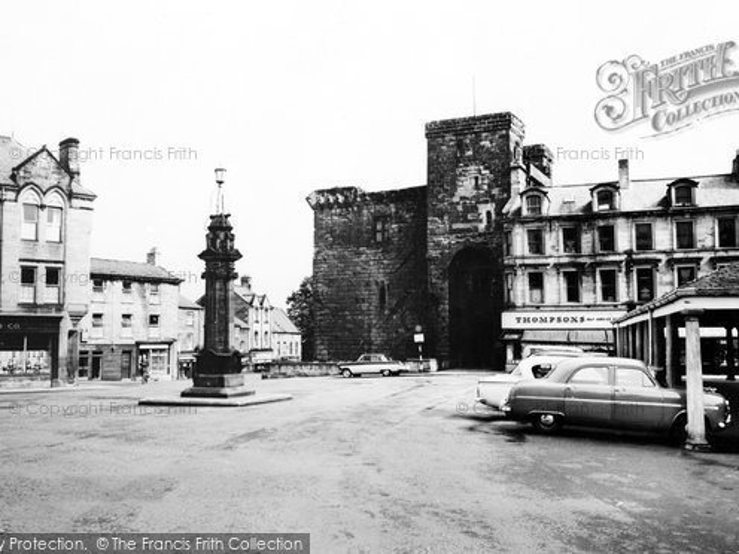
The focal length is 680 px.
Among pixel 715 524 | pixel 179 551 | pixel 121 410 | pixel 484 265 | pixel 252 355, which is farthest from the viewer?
pixel 252 355

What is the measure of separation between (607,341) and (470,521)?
33082 millimetres

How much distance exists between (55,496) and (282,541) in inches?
128

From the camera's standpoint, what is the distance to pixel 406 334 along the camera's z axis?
47741 mm

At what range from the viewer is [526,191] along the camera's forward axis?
4083 centimetres

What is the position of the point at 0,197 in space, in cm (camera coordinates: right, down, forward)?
(-1804, -390, 3263)

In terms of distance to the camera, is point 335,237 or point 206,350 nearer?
point 206,350

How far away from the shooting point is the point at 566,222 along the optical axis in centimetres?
3991

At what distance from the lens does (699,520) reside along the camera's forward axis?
7057mm

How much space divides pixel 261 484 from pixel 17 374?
29.1 m

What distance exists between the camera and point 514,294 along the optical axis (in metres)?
40.4

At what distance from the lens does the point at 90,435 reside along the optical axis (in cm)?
1280

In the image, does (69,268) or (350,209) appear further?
(350,209)

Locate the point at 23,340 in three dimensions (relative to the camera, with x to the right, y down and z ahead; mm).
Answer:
(-17073, 3122, 32903)

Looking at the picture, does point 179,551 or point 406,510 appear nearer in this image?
point 179,551

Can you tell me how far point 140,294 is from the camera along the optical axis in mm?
48826

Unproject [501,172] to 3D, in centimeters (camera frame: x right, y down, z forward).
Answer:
(850, -677, 4387)

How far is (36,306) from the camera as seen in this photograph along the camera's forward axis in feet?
110

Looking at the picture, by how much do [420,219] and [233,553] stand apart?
43.7m

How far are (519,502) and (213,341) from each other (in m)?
13.8

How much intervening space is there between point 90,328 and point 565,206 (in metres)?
32.4

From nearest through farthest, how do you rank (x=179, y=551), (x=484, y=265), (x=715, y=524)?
1. (x=179, y=551)
2. (x=715, y=524)
3. (x=484, y=265)

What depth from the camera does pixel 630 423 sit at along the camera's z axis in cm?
1244
